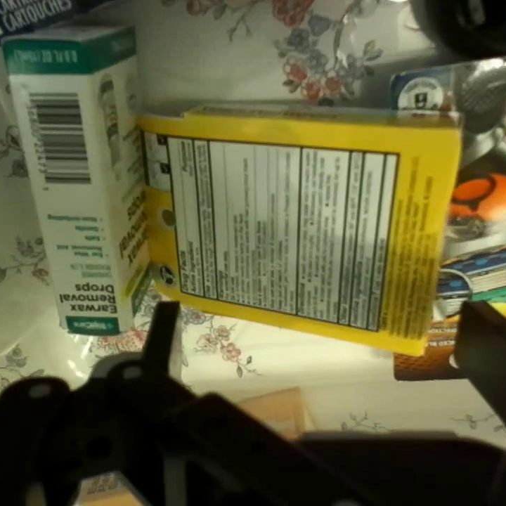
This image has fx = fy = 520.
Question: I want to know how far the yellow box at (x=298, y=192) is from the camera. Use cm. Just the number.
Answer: 17

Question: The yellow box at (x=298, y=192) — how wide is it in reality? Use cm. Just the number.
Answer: 10

